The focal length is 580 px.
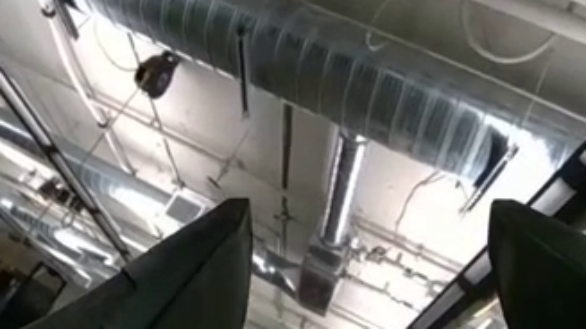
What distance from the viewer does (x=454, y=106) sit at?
2.267 metres

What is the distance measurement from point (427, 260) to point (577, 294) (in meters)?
4.056

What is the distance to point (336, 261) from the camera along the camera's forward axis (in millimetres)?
4528

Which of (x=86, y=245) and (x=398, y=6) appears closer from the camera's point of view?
(x=398, y=6)

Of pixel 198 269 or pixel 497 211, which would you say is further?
pixel 497 211

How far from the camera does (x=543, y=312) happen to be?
0.085m

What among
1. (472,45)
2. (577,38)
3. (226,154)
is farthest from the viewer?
(226,154)

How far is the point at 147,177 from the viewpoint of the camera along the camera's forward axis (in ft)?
18.110

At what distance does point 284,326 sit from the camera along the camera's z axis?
601.7cm

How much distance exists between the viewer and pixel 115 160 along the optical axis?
550.2 centimetres

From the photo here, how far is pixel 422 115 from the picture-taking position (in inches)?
92.76

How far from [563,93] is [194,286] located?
251.6cm

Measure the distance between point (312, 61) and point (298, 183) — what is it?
2032 millimetres

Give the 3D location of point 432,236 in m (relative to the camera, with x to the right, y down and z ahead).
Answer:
(0.917, 0.472, 3.791)

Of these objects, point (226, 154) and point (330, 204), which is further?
point (226, 154)

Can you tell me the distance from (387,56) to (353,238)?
2.199m

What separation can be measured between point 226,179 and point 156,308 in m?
4.879

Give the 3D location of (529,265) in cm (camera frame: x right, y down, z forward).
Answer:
(3.6, 1.6, 8.8)

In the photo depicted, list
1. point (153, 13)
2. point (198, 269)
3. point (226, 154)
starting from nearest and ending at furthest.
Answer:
1. point (198, 269)
2. point (153, 13)
3. point (226, 154)

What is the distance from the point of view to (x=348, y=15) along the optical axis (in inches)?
101.19

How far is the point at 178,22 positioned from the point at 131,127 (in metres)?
2.300

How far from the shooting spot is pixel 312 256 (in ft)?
15.410

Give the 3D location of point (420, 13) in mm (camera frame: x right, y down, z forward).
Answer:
(534, -636, 2377)
